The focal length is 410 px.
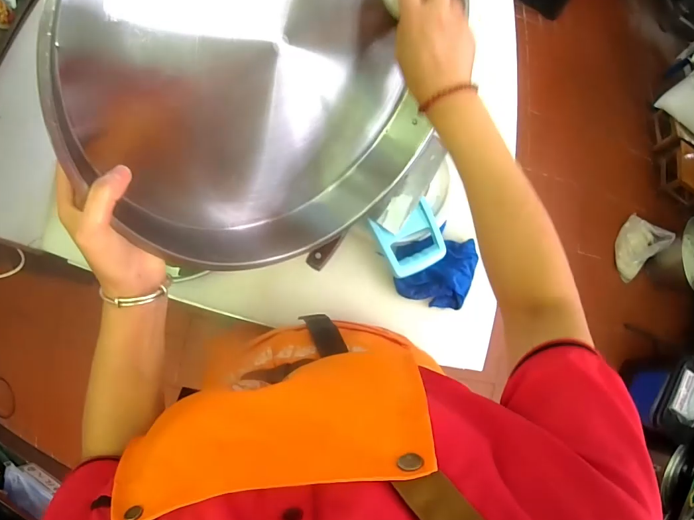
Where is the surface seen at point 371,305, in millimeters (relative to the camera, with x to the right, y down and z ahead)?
(40, 75, 674)

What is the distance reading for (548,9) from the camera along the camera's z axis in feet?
5.464

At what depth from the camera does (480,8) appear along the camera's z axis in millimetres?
796

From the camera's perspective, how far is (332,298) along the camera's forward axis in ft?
2.203

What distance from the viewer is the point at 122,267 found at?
26.4cm

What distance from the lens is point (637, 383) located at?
53.44 inches

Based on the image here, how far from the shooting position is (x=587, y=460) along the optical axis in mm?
200

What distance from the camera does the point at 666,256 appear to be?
4.784 feet

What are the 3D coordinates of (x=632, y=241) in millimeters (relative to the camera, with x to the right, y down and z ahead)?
(1257, -46, 1462)

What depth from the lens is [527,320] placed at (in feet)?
1.166

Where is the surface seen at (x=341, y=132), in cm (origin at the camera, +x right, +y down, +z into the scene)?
(-0.5, -14.6, 45.4)

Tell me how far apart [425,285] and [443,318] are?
0.218ft

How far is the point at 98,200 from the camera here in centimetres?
23.7
